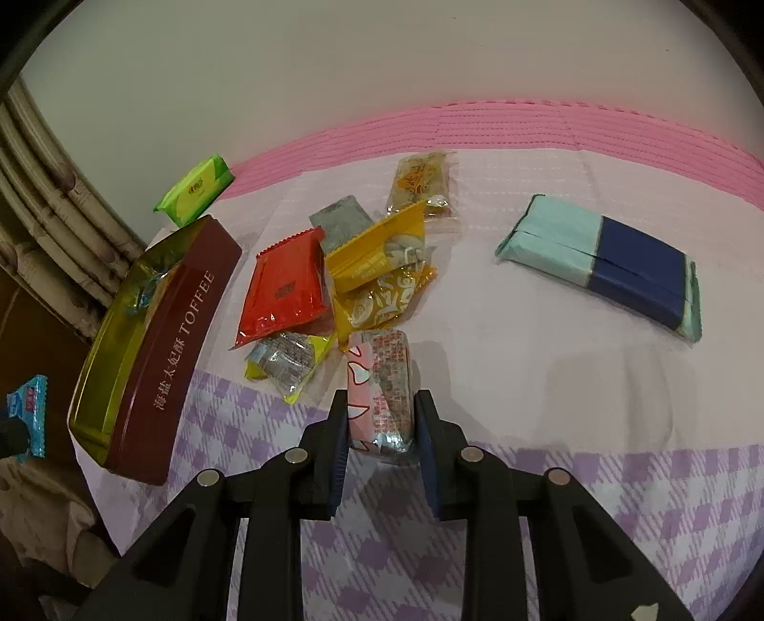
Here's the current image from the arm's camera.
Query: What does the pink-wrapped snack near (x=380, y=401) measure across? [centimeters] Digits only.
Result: 2.3
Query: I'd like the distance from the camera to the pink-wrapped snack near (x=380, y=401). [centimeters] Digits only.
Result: 10.0
